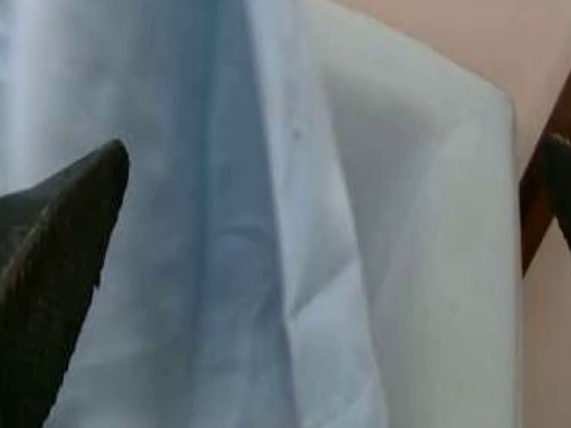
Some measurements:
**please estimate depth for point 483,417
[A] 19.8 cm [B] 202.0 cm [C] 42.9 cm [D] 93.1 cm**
[C]

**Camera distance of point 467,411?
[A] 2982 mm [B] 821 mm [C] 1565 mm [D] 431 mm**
[D]

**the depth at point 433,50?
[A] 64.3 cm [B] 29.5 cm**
[A]

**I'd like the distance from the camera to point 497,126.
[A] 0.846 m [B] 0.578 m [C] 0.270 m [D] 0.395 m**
[B]

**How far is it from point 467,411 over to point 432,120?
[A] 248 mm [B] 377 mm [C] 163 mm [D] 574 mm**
[A]

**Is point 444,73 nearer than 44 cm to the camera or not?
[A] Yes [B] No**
[B]

